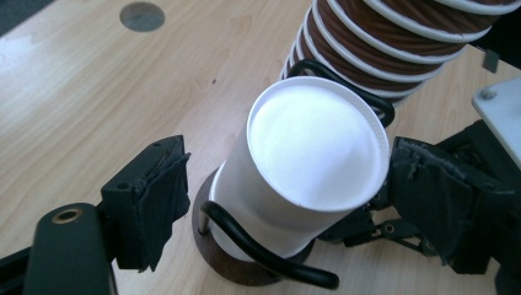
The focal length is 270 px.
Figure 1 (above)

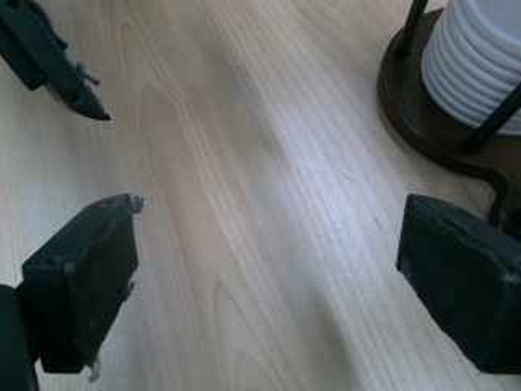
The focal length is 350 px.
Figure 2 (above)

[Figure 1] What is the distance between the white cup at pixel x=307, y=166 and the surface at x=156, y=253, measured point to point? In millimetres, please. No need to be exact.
58 millimeters

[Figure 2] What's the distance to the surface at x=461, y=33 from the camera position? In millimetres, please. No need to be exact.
152 millimeters

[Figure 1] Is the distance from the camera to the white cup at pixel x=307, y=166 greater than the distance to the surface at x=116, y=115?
no

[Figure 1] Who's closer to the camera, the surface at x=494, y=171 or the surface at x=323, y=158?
the surface at x=323, y=158

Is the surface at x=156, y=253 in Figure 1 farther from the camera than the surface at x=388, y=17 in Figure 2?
no

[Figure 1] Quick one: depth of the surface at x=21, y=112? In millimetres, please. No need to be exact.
237 millimeters

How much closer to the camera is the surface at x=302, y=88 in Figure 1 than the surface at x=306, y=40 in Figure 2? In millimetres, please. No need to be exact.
90 millimeters

